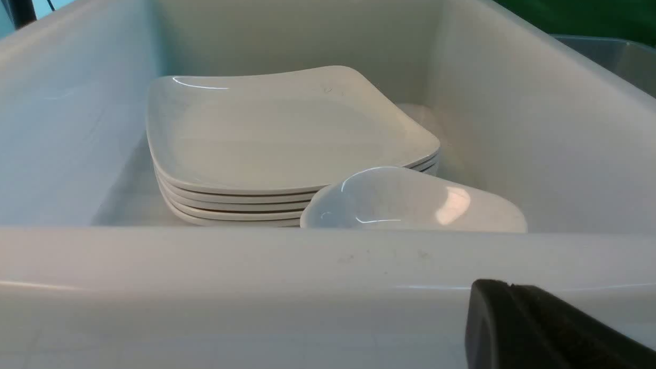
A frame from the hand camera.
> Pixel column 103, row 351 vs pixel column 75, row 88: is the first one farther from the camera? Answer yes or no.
no
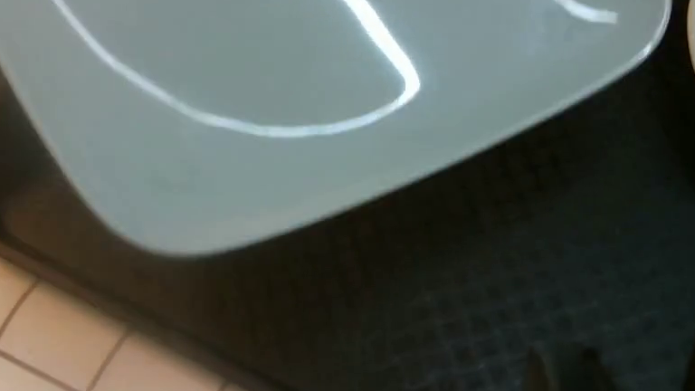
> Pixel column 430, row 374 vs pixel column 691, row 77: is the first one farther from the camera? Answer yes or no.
no
